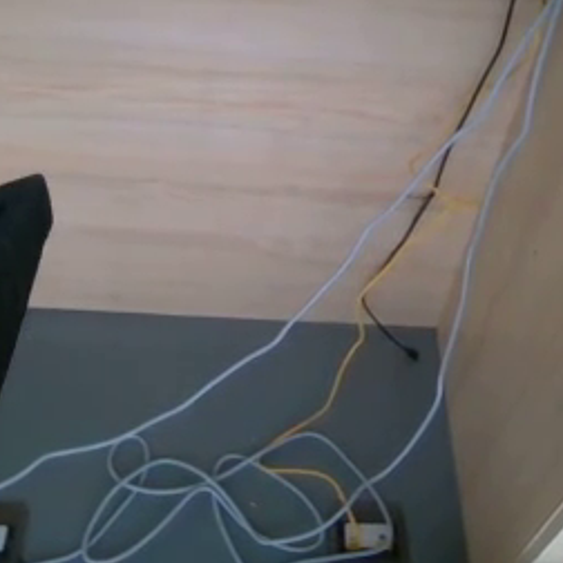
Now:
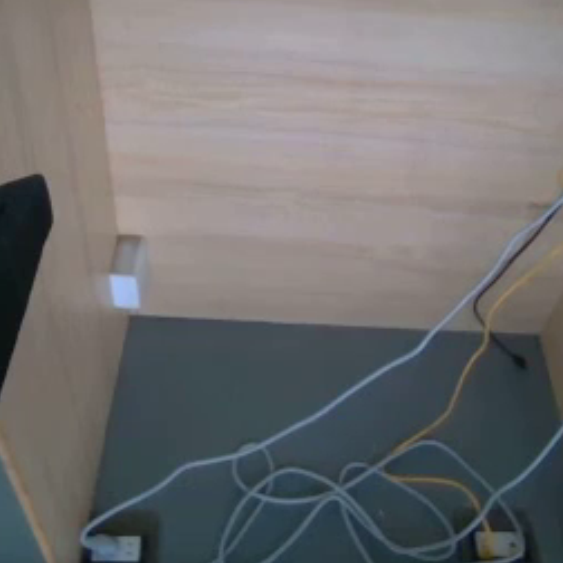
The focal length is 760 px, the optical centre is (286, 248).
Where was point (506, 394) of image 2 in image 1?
[393, 387]
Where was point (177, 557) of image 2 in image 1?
[42, 547]
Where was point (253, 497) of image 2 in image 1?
[124, 487]
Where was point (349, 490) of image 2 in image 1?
[221, 481]
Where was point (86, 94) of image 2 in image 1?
out of view
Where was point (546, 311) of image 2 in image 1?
[438, 303]
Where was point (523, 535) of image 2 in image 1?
[393, 527]
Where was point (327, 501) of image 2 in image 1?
[197, 492]
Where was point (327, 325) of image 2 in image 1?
[220, 317]
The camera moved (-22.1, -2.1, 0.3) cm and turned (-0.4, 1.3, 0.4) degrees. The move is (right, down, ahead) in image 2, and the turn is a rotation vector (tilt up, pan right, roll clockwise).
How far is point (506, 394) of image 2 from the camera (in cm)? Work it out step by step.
Same point in image 1: (393, 387)
Lens distortion: small
Without the rotation = (393, 387) rotated by (0.4, -1.3, -0.4) degrees = (376, 380)
Disparity in x = 376 - 506 = -130 px
Pixels from centre = 376 - 286 = 90 px
Depth = (focal length × move right - pixels from centre × move ahead) / disparity = (760 × (-22.1) - 90 × 0.3) / (-130) = (-16796 - 27) / (-130) = -16823 / (-130) = 129.4 cm
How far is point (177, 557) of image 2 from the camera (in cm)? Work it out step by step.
Same point in image 1: (42, 547)
Lens distortion: small
Without the rotation = (42, 547) rotated by (0.4, -1.3, -0.4) degrees = (26, 545)
Disparity in x = 26 - 177 = -151 px
Pixels from centre = 26 - 286 = -260 px
Depth = (focal length × move right - pixels from centre × move ahead) / disparity = (760 × (-22.1) - (-260) × 0.3) / (-151) = (-16796 - (-78)) / (-151) = -16718 / (-151) = 110.7 cm
